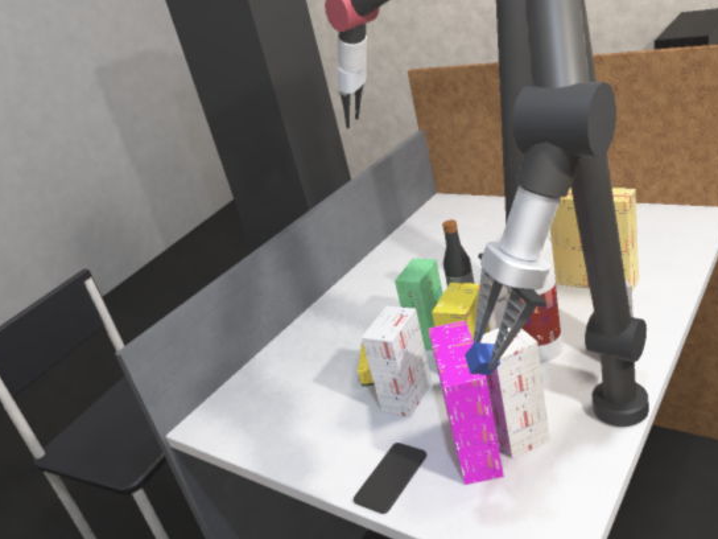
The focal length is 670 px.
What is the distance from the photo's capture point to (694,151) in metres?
1.616

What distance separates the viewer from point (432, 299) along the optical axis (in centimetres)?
139.0

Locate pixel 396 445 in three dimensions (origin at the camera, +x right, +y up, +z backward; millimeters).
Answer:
(66, -310, -1181)

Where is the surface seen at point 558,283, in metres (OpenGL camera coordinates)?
(0.455, -0.032, -1.515)

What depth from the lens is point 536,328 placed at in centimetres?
126.0

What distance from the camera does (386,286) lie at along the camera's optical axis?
1694 mm

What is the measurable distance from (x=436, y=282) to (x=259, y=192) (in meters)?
1.248

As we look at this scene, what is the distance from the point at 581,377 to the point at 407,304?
1.200ft

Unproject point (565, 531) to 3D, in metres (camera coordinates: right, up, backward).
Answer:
(0.297, -0.377, -0.964)

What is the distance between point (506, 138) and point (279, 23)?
47.18 inches

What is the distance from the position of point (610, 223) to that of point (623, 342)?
21.7cm

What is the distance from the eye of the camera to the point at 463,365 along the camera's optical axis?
3.338 ft

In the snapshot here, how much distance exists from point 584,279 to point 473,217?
0.510 m

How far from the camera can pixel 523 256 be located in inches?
26.52

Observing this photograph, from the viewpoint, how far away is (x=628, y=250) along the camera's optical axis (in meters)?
1.373

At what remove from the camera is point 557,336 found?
4.211 feet

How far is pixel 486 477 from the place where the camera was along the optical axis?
1073 mm
